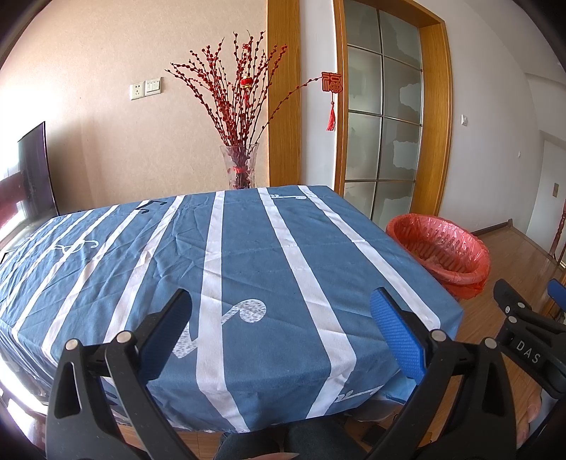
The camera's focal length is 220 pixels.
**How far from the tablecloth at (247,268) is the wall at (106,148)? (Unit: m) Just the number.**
1.091

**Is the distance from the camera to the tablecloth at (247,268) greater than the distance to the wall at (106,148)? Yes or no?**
No

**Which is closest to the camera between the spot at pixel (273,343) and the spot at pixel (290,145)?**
spot at pixel (273,343)

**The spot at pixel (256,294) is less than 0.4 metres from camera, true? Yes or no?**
Yes

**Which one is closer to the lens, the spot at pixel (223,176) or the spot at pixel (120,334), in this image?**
spot at pixel (120,334)

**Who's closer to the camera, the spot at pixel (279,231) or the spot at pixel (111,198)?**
spot at pixel (279,231)

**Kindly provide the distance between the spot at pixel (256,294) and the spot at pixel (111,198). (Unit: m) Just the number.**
1.139

